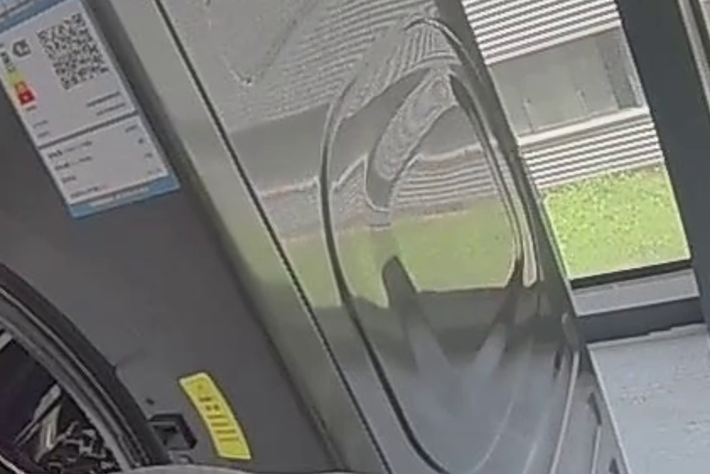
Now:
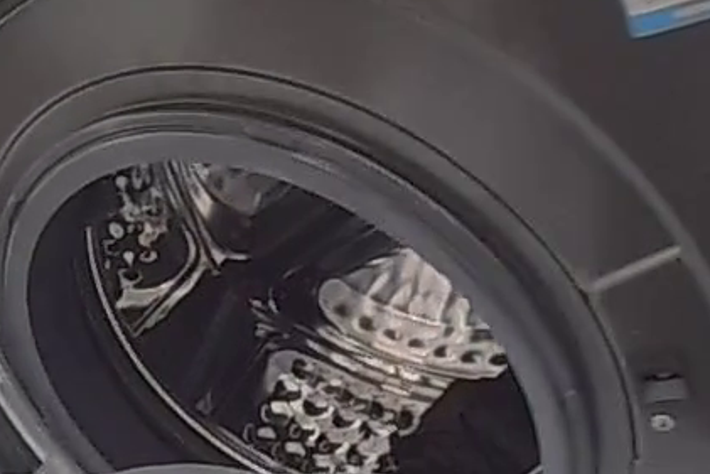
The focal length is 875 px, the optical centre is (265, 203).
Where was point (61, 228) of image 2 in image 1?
out of view
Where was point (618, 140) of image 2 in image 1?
[89, 278]
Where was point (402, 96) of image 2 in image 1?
out of view
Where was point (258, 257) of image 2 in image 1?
hidden
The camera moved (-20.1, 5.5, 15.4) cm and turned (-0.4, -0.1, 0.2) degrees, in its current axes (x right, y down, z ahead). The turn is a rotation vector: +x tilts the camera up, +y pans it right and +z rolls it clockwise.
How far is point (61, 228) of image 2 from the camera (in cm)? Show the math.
Match in image 1: out of view, so can't triangulate
Depth by eye ≈ 46.3 cm
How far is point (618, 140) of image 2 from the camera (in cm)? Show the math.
Match in image 1: (89, 278)
Lens distortion: too large to triangulate
Depth by eye ≈ 27.3 cm
